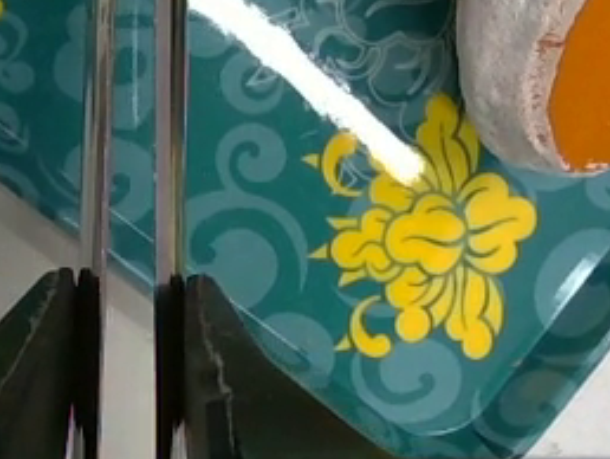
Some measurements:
**Compared with pixel column 22, row 166, is pixel column 414, row 306 farther from the camera? Answer yes or no.**
yes

**Any idea how far pixel column 270, row 339 is from pixel column 410, row 370?**
Just about 3.6 centimetres.

**Looking at this photo, what's the depth of pixel column 410, row 370?**
Somewhere near 23.3 centimetres.

